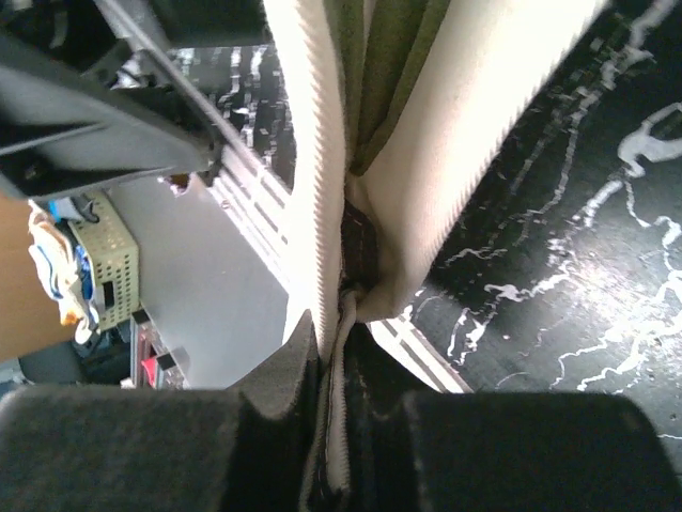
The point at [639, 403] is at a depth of 21.0 centimeters.
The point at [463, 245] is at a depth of 26.3 centimeters.
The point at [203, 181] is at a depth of 48.6 centimeters.
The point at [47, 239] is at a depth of 70.9 centimeters.
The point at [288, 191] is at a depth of 38.4 centimeters.
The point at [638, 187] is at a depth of 18.8 centimeters.
